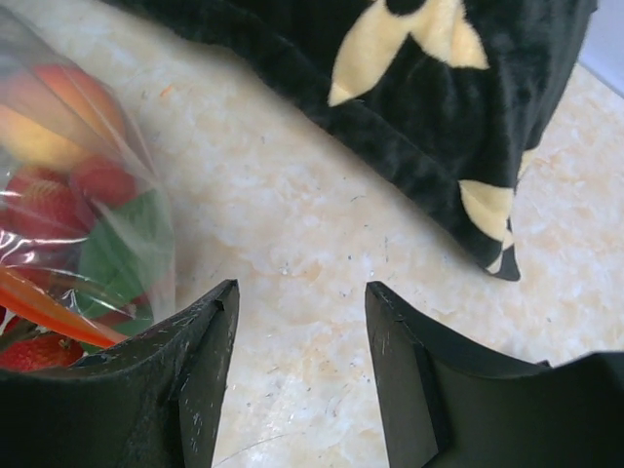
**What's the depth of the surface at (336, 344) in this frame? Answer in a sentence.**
The surface at (336, 344) is at a depth of 330 mm.

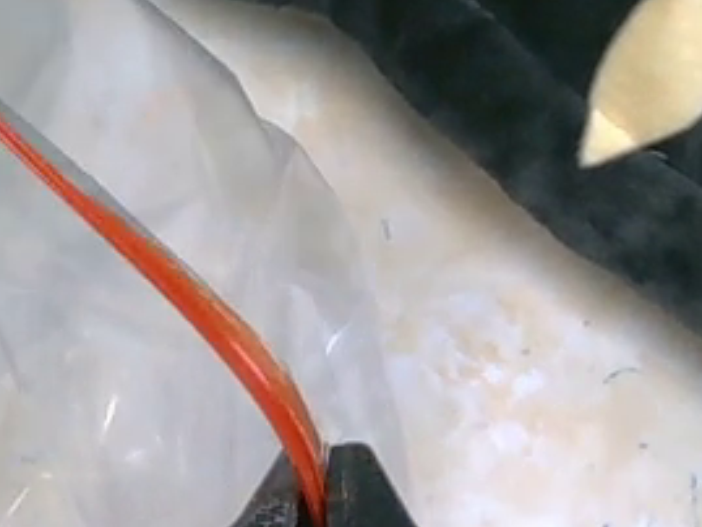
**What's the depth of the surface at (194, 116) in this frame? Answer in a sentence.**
The surface at (194, 116) is at a depth of 359 mm.

